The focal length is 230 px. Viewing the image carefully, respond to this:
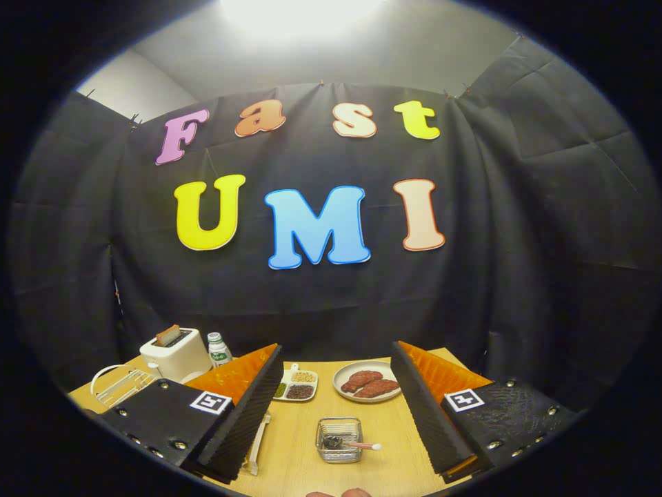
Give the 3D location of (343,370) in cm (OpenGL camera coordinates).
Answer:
(3.2, -40.8, -57.3)

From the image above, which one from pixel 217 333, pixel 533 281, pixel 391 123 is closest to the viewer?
pixel 217 333

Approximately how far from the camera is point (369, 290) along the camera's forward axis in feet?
2.552

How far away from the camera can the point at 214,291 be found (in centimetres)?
75.8

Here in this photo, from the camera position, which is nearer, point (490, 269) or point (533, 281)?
point (533, 281)

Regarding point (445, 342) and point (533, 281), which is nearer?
point (533, 281)

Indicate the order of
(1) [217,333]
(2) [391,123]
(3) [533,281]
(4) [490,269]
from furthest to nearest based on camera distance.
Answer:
(2) [391,123], (4) [490,269], (3) [533,281], (1) [217,333]

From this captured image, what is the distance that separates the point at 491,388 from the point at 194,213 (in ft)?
3.168

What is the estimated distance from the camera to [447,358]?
58.5 centimetres

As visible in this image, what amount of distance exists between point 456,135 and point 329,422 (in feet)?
4.127

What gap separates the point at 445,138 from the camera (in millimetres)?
801

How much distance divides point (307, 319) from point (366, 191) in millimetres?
573

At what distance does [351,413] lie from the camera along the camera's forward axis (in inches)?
15.25

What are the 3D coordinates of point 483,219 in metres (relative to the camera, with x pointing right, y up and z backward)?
(0.605, 0.139, -0.748)

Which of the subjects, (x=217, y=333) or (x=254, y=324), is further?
(x=254, y=324)

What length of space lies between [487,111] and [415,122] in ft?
1.300

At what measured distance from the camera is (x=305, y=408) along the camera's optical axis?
413 millimetres

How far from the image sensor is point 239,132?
0.792 metres

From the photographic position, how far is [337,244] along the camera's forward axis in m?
0.785

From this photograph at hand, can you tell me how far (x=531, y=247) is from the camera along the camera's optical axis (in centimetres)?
59.7

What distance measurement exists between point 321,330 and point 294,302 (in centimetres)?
15.1

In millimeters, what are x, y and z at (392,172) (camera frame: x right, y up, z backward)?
(233, 338, -803)

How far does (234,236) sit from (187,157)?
0.510 metres
